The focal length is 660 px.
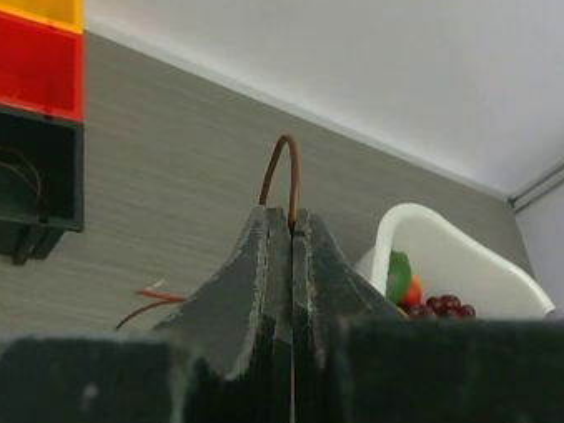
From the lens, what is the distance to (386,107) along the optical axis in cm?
100.6

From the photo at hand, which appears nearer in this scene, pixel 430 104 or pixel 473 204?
pixel 430 104

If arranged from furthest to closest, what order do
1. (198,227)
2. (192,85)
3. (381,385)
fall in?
(192,85) > (198,227) > (381,385)

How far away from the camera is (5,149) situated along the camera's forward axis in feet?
2.069

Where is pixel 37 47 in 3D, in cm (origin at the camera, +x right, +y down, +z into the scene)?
(-25.8, -17.3, 68.1)

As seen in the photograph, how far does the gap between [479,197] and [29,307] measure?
79.5cm

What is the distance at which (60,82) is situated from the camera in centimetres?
67.3

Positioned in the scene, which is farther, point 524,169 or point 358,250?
point 524,169

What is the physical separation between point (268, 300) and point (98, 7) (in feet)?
2.671

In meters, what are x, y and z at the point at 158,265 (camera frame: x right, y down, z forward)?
(-0.127, 0.055, 0.692)

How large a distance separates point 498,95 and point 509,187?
0.253 meters

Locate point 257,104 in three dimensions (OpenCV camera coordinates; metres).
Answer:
(-0.035, -0.153, 0.921)

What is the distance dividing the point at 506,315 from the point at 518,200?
1.467 ft

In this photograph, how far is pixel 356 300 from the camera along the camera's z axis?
9.3 centimetres

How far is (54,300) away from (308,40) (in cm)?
48.8

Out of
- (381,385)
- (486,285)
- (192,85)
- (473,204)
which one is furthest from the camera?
(473,204)

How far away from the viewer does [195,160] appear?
2.613 ft

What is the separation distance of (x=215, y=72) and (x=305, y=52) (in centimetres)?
12.9

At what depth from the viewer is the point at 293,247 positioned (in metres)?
0.120

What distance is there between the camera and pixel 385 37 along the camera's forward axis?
2.925ft

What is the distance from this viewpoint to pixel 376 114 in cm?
101.9

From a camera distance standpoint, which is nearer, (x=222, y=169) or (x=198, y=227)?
(x=198, y=227)

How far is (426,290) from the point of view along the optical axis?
817 millimetres
